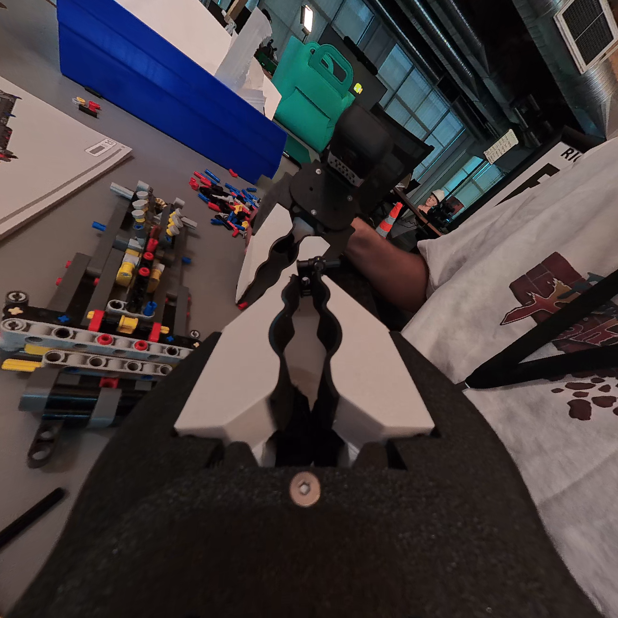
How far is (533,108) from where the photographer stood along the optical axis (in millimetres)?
4203

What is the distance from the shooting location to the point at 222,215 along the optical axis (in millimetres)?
325

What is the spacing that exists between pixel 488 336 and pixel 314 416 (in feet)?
0.68

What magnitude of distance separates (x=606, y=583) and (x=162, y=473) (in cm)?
27.2

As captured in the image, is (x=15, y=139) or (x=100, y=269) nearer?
(x=100, y=269)

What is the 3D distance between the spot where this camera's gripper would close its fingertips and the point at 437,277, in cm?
31.7

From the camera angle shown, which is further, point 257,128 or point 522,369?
point 257,128

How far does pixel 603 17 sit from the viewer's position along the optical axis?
242.1 cm

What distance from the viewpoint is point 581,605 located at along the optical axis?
0.132 feet

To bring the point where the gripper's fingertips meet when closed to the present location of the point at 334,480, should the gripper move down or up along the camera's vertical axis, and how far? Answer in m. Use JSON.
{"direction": "down", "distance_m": 0.048}

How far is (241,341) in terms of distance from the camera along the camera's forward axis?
9.2 centimetres

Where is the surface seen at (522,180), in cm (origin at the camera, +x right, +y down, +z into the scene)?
(53.2, -32.0, 64.6)

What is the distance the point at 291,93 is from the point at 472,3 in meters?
4.75

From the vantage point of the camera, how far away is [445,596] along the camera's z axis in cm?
3.8

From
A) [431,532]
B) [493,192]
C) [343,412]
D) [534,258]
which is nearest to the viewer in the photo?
[431,532]

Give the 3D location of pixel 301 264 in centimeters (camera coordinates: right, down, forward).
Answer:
(-0.4, -2.4, 14.0)

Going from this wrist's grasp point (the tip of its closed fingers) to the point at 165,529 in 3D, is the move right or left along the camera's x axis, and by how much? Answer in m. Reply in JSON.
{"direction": "left", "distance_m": 0.025}

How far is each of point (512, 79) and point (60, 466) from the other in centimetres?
638.1

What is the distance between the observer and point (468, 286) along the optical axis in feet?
1.05

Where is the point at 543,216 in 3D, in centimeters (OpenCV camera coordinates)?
(26.6, -10.5, 29.4)

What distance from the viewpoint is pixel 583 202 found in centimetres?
26.9

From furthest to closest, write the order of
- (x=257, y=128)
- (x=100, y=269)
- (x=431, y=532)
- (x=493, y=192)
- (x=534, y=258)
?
(x=493, y=192) → (x=257, y=128) → (x=534, y=258) → (x=100, y=269) → (x=431, y=532)

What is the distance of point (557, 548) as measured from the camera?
0.18 metres

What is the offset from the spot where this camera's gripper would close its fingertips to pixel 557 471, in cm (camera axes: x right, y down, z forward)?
(18.3, 13.4, 3.9)

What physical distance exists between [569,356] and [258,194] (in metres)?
0.45

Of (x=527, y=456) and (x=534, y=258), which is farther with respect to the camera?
(x=534, y=258)

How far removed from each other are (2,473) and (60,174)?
0.734 feet
